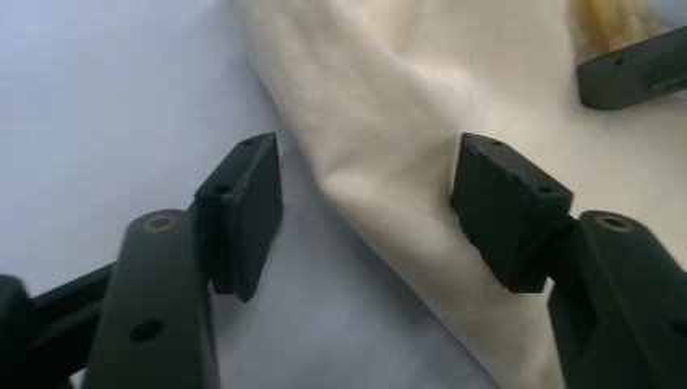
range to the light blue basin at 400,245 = light blue basin not found
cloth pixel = 389,146
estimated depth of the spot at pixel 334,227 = 10.9 centimeters
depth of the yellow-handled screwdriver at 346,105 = yellow-handled screwdriver not visible
